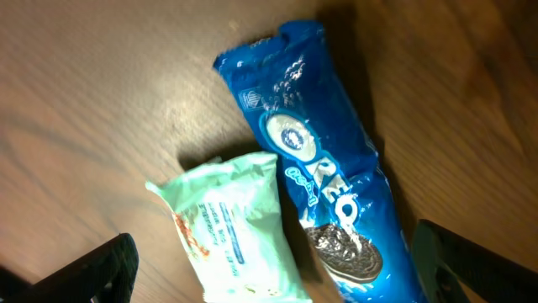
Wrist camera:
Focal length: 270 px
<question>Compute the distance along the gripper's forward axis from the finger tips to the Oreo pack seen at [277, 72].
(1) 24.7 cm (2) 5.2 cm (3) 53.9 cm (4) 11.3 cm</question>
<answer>2</answer>
